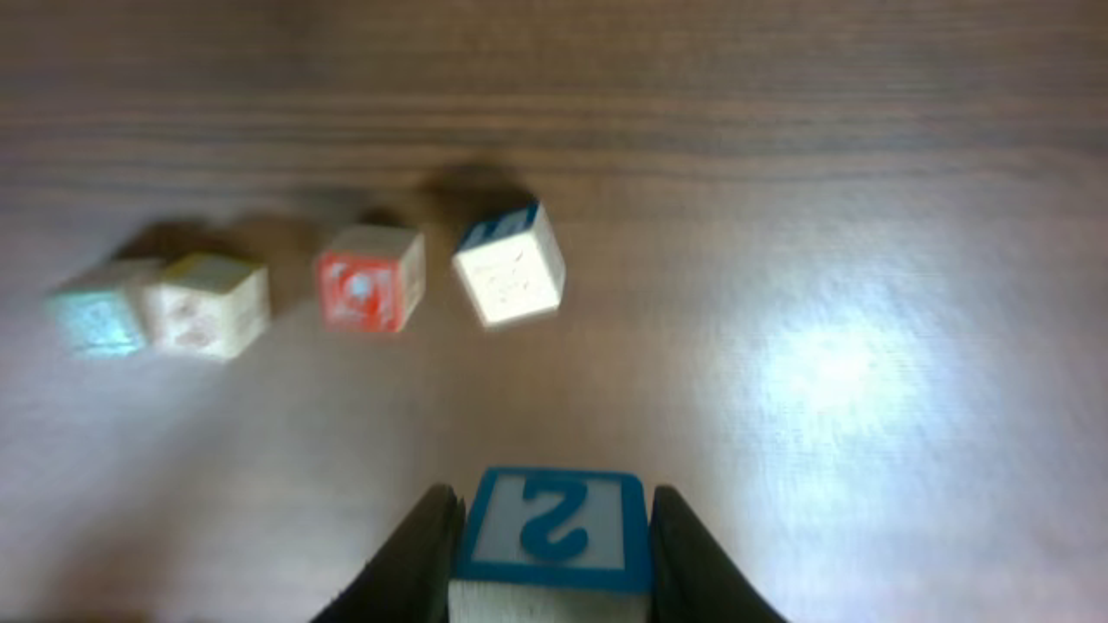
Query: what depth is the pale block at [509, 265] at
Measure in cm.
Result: ~19.9 centimeters
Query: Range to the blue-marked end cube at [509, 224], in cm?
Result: ~20.5 centimeters
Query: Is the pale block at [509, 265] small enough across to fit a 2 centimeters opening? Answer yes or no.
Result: no
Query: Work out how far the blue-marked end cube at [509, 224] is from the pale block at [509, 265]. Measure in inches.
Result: ~0.7 inches
